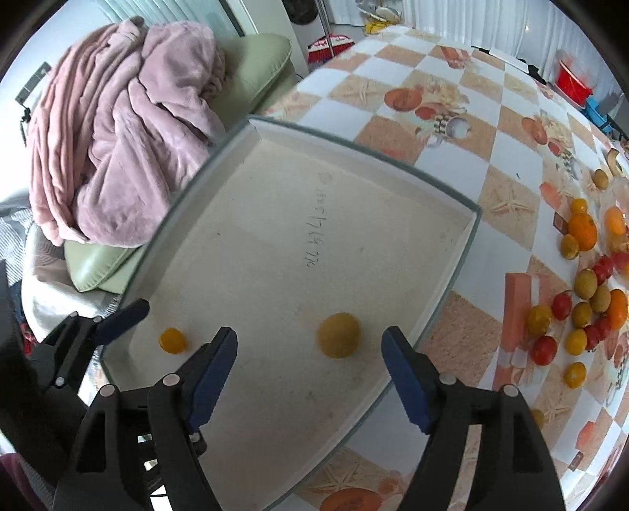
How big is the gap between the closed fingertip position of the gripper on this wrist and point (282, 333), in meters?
0.040

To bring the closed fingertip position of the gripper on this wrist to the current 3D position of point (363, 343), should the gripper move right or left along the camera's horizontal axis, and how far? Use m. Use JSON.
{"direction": "right", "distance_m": 0.034}

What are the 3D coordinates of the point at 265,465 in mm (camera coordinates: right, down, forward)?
(-33, 153, 139)

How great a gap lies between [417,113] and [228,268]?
242 mm

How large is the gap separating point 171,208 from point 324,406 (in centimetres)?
19.8

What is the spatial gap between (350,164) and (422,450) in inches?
8.69

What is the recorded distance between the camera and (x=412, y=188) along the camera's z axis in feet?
0.499

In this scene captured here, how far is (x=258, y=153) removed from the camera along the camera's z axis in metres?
0.216

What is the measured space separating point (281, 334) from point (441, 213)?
0.142m

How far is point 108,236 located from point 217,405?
48.2 cm

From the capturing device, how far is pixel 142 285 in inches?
7.42

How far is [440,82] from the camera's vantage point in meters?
0.203

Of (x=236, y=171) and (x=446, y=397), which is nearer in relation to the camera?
(x=446, y=397)

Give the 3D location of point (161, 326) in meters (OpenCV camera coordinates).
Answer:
(-0.137, 0.054, 0.192)

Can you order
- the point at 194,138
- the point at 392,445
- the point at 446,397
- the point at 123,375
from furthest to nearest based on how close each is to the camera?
the point at 194,138, the point at 123,375, the point at 392,445, the point at 446,397

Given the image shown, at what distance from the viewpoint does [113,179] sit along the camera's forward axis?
35.8cm

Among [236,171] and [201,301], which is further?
[236,171]

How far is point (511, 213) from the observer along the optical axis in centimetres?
14.6

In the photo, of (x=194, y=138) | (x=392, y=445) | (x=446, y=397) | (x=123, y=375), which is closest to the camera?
(x=446, y=397)

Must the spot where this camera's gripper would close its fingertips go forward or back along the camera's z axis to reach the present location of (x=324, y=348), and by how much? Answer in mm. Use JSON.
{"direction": "forward", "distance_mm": 23}

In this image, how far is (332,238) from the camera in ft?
0.567

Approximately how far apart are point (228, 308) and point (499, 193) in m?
0.247

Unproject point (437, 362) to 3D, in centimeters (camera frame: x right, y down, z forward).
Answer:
(8.6, 6.3, 13.7)

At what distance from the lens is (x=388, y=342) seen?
4.16 inches

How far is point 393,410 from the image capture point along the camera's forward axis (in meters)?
0.135

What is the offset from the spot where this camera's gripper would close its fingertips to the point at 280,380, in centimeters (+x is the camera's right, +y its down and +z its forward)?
(-2.0, 4.1, 2.6)
